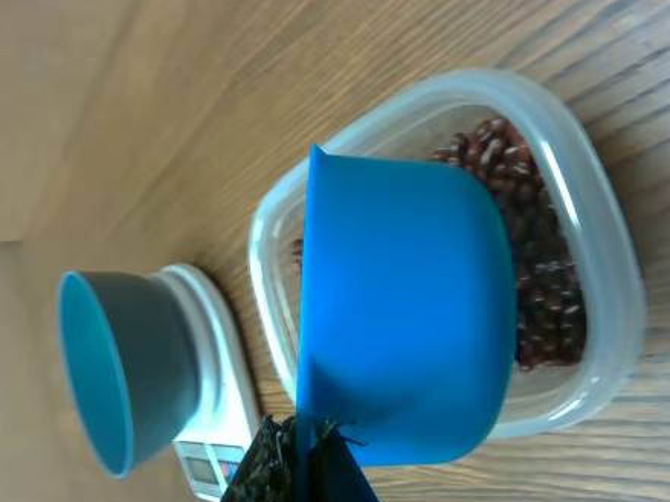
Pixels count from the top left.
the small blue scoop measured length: 7.3 cm.
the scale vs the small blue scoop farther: The scale.
